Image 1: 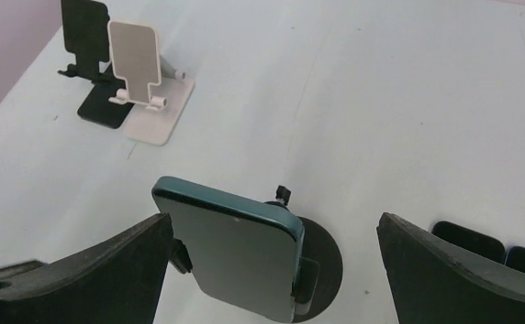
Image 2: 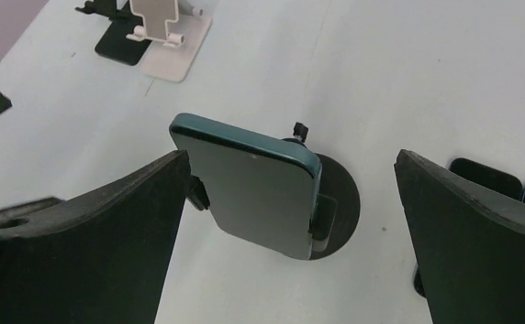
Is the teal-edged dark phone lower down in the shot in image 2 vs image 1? no
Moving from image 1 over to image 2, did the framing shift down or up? down
